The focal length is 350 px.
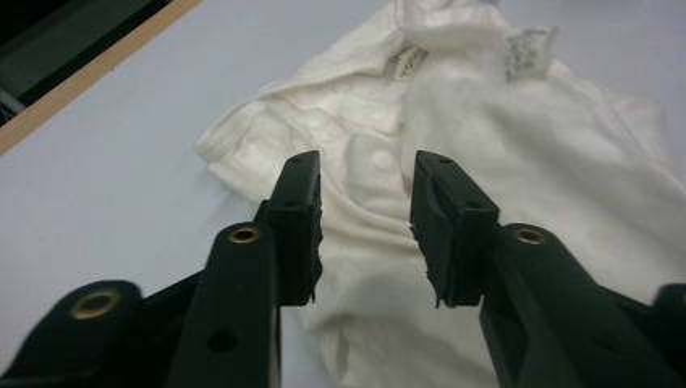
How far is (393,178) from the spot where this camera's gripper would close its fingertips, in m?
0.066

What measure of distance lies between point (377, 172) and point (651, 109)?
13.2 centimetres

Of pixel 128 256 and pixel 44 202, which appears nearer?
pixel 128 256

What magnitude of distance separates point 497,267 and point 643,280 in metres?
0.085

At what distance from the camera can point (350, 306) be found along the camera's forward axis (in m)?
0.138

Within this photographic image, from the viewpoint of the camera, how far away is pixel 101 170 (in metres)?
0.245

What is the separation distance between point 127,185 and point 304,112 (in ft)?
0.425

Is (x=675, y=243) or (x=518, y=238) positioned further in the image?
(x=675, y=243)

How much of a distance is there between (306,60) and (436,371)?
216 millimetres

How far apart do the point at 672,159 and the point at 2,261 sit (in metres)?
0.366

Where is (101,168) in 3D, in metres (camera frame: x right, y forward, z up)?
(-0.171, 0.246, 0.018)

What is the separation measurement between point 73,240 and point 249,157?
0.126 m

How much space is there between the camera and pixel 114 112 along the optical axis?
28.4 cm

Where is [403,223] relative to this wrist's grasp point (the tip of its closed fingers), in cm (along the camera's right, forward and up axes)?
(1.8, 4.8, -1.2)

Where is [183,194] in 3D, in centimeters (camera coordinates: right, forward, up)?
(-9.7, 21.3, 0.0)

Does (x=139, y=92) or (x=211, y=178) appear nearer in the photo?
(x=211, y=178)

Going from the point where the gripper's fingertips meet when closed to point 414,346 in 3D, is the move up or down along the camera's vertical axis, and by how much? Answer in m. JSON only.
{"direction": "down", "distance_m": 0.056}

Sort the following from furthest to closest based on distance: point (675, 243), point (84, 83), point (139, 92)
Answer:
point (84, 83) > point (139, 92) > point (675, 243)

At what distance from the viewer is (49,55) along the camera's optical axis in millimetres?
1322

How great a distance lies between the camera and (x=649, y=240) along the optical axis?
0.430ft

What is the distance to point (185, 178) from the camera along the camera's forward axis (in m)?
0.220

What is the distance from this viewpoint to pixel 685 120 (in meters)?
0.166

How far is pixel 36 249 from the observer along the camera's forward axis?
0.706 feet

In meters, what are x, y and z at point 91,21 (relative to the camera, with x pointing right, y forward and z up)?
(-1.014, 1.404, 0.696)

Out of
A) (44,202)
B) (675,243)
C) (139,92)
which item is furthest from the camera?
(139,92)

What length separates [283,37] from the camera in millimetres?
286

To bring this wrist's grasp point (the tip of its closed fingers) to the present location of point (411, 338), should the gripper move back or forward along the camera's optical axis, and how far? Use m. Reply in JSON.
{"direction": "forward", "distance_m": 0.023}
